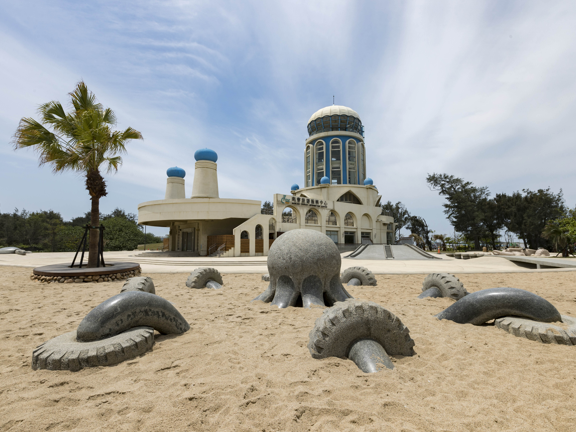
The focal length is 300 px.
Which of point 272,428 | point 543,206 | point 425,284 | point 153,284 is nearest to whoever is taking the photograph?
point 272,428

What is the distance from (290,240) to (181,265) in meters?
13.7

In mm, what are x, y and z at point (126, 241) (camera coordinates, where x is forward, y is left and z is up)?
(46189, 25418, -4067)

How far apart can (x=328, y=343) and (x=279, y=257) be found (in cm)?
291

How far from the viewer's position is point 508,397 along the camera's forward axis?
8.74ft

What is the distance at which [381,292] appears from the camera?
8096mm

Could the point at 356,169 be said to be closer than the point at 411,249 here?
No

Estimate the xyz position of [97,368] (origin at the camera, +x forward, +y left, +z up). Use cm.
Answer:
(326, 213, -170)

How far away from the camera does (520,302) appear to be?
464 cm

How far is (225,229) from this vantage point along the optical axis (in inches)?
1245

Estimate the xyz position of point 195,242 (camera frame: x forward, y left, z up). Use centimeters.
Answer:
(3029, 953, -278)

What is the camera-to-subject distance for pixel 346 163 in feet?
141

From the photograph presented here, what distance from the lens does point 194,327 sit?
189 inches

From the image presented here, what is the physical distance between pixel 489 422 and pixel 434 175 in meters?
48.0

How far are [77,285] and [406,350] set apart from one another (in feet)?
32.7

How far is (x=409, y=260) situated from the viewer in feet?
82.4

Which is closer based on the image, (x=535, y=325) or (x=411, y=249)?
(x=535, y=325)

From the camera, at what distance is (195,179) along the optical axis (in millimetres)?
28841

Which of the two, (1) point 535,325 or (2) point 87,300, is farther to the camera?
(2) point 87,300

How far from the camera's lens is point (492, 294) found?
4.82m

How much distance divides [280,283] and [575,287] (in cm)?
925

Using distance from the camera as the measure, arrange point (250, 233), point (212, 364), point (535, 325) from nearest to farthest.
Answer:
point (212, 364)
point (535, 325)
point (250, 233)

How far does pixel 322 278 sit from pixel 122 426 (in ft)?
14.5
